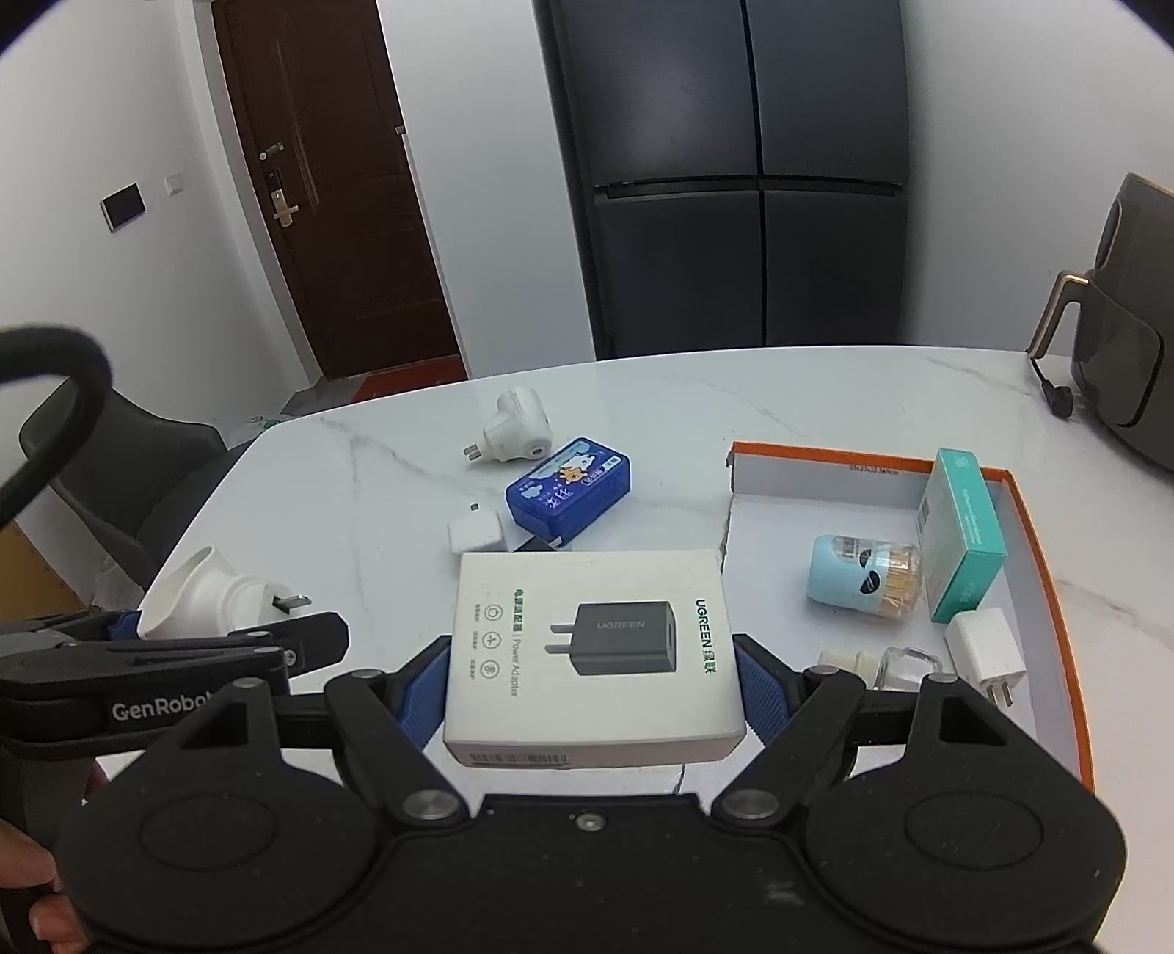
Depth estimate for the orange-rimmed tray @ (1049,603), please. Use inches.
10.0 inches
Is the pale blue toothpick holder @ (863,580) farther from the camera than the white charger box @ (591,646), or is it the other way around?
The pale blue toothpick holder
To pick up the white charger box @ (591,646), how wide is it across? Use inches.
2.6 inches
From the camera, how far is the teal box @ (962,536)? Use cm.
27.1 centimetres
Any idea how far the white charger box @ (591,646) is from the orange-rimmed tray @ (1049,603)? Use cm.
31.8 centimetres
